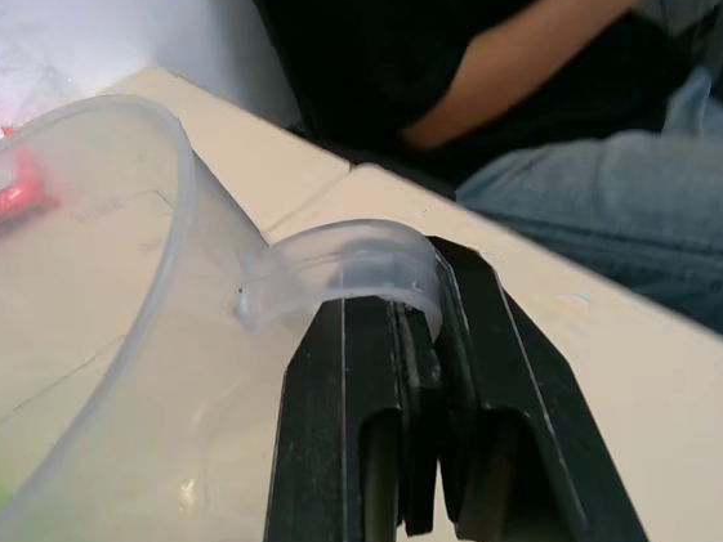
Q: Which is farther out, the spot at (476, 462) or the spot at (13, 77)?
a: the spot at (476, 462)
b: the spot at (13, 77)
A: b: the spot at (13, 77)
Q: For the spot at (3, 70) and the spot at (446, 245), whose distance to the camera is larger?
a: the spot at (3, 70)
b: the spot at (446, 245)
A: a: the spot at (3, 70)
Q: What's the depth to the spot at (291, 243)?
a: 3.3 in
b: 6.4 in
A: a: 3.3 in
